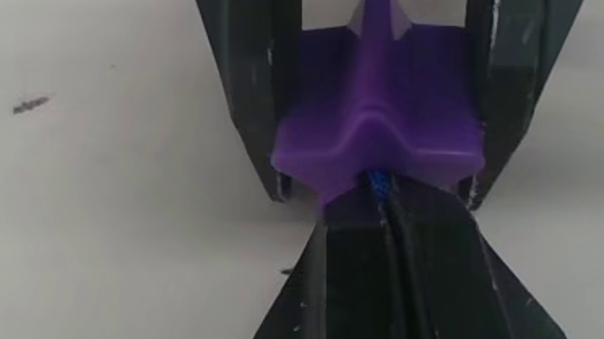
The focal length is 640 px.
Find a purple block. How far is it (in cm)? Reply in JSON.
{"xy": [382, 102], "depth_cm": 8.9}
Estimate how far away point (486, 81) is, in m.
0.093
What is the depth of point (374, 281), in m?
0.068
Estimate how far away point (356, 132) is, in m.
0.088
